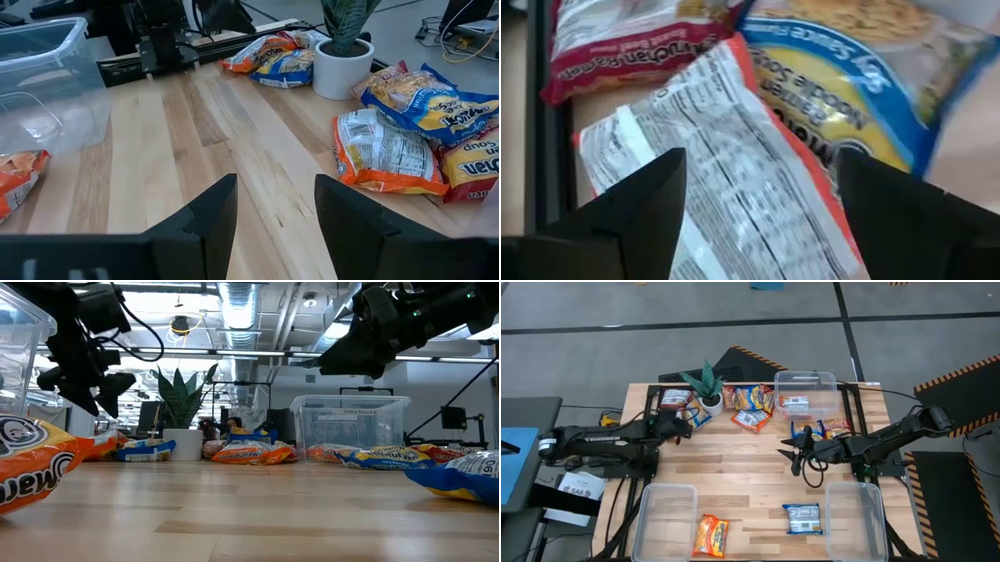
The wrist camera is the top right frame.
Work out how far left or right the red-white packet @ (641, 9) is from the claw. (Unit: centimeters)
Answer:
It comes to 5.8 cm left.
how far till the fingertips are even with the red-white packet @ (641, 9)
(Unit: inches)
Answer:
Roughly 4.2 in.
